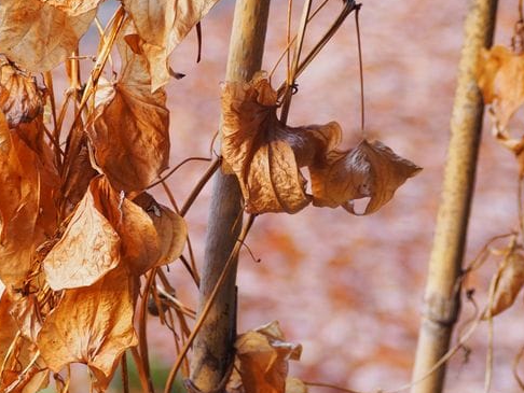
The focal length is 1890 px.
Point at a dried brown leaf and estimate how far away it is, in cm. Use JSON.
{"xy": [270, 148], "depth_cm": 65.5}
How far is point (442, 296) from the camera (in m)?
0.904
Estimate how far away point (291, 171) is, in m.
0.653
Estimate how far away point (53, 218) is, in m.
0.662
